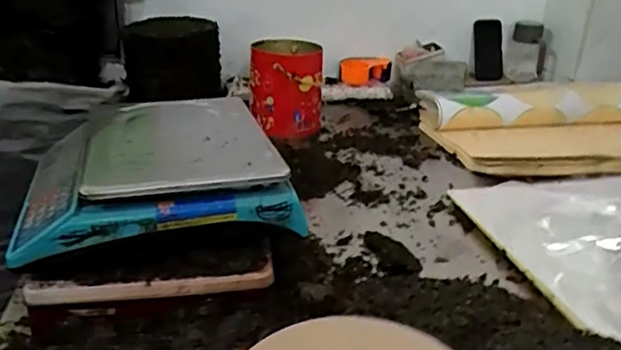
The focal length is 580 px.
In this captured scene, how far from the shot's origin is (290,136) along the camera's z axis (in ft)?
4.317

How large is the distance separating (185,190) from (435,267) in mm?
373

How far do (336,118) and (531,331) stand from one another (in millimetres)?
904

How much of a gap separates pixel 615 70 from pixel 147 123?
1.263 m

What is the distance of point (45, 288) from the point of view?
2.109ft

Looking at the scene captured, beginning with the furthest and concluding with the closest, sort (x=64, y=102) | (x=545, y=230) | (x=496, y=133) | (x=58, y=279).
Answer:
(x=496, y=133) → (x=64, y=102) → (x=545, y=230) → (x=58, y=279)

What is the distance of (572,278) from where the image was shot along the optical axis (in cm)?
79.8

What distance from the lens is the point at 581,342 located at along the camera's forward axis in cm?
55.2

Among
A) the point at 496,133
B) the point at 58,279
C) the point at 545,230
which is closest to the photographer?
the point at 58,279

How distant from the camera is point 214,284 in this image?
2.192 ft

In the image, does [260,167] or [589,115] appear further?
[589,115]

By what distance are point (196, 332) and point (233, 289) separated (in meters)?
0.065

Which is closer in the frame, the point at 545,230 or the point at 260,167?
the point at 260,167

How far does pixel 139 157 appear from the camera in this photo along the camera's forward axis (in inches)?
28.23

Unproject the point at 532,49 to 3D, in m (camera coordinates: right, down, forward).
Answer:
(0.620, -0.350, 1.613)

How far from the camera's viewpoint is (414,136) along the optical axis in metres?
1.289

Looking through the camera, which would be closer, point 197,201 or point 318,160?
point 197,201

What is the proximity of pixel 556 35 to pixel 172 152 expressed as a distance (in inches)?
51.47

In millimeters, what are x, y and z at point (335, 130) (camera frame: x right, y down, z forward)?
(61, -108, 1393)

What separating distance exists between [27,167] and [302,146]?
1.793 ft

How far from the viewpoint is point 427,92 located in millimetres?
1399

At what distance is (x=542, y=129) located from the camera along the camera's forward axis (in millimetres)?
1248

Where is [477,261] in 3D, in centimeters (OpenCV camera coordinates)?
(24.1, 12.5, 83.5)
